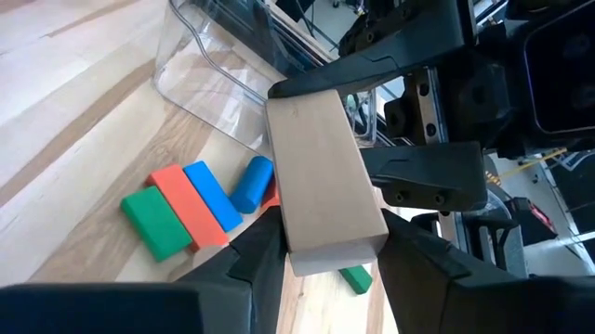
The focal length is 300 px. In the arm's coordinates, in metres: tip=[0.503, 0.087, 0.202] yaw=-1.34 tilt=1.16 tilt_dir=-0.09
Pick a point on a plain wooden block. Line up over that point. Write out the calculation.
Plain wooden block: pixel (323, 181)
Going straight down, the gripper lands at: (331, 219)
Error right in the picture ≈ -0.013 m
Error up in the picture ≈ 0.004 m
Picture right, in the arm's axes = (cos(yaw), sin(yaw)) = (cos(-1.34), sin(-1.34)) = (0.229, -0.973)
Picture up, in the arm's axes = (-sin(yaw), cos(yaw)) = (0.973, 0.229)
Move = error right * picture right + error up * picture up = -0.013 * (0.229, -0.973) + 0.004 * (0.973, 0.229) = (0.001, 0.014) m
New position = tip + move = (0.503, 0.087) + (0.001, 0.014) = (0.504, 0.101) m
Length of the move = sqrt(0.001^2 + 0.014^2) = 0.014 m
Lined up already (within 0.02 m)? 0.014 < 0.02, so yes
